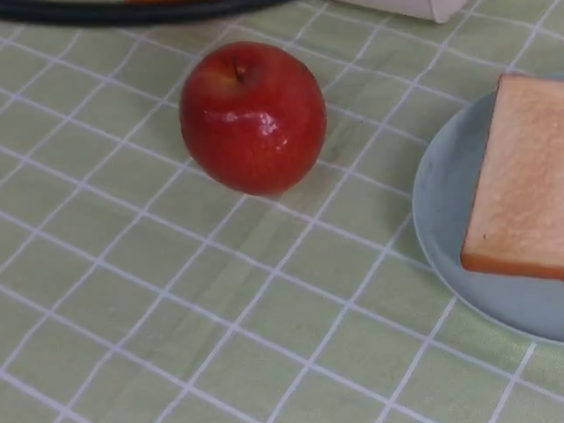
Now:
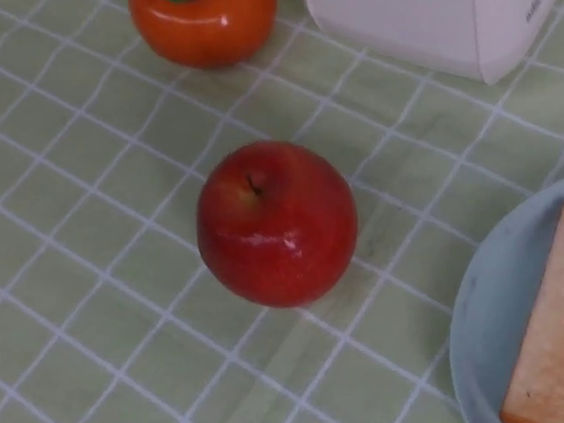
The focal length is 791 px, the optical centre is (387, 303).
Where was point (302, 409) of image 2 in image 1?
[276, 277]
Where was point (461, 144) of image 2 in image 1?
[413, 72]
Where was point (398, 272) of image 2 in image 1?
[360, 168]
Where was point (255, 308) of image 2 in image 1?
[230, 200]
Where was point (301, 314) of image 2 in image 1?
[272, 205]
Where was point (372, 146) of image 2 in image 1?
[334, 76]
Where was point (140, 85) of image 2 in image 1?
[114, 37]
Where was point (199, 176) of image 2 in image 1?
[172, 104]
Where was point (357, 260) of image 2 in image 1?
[323, 160]
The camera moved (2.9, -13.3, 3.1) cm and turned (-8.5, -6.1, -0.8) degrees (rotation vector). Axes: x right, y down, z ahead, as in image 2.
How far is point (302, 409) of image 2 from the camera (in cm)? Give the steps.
In image 1: (276, 277)
Lens distortion: small
Without the rotation = (276, 277) rotated by (8.5, 6.1, 0.8) degrees = (361, 158)
Disparity in y = 158 - 409 = -251 px
Pixels from centre = 158 - 303 = -145 px
Depth = (focal length * move down - pixels from centre * move ahead) / disparity = (791 * (-13.3) - (-145) * 3.1) / (-251) = (-10520.3 - (-449.5)) / (-251) = -10070.8 / (-251) = 40.1 cm
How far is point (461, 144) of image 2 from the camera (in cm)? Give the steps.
In image 1: (413, 72)
Lens distortion: small
Without the rotation = (413, 72) rotated by (8.5, 6.1, 0.8) degrees = (506, -64)
Disparity in y = -64 - 144 = -208 px
Pixels from centre = -64 - 303 = -367 px
Depth = (focal length * move down - pixels from centre * move ahead) / disparity = (791 * (-13.3) - (-367) * 3.1) / (-208) = (-10520.3 - (-1137.7)) / (-208) = -9382.6 / (-208) = 45.1 cm
